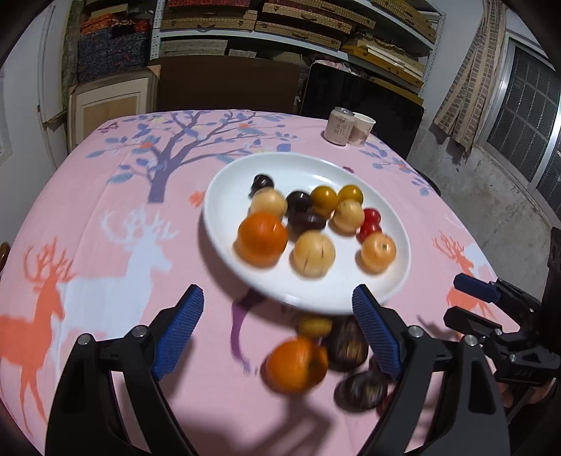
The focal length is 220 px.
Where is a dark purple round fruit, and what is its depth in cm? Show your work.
Position in the image: (262, 181)
Edge pixels: (251, 187), (271, 178)
Size in the image = sqrt((271 - 251)**2 + (187 - 178)**2) = 22 px
Physical size ~ 2.8 cm
Depth = focal length * physical size / size in the image = 220 * 2.8 / 22 = 28.0 cm
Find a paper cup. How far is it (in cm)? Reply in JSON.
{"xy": [361, 130], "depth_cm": 49.3}
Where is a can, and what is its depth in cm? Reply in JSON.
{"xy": [339, 125], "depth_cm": 46.7}
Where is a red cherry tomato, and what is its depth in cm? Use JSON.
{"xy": [367, 228], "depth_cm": 25.2}
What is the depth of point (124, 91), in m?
0.788
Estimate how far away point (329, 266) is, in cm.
20.4
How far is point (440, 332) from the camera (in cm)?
19.4
